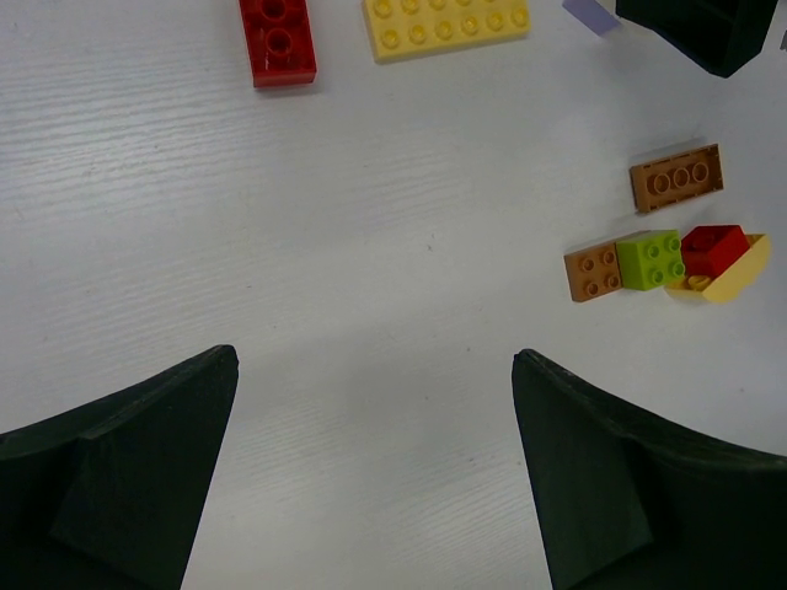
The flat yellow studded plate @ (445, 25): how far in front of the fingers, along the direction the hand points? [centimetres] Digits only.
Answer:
20.4
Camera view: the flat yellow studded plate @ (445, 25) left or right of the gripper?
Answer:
right
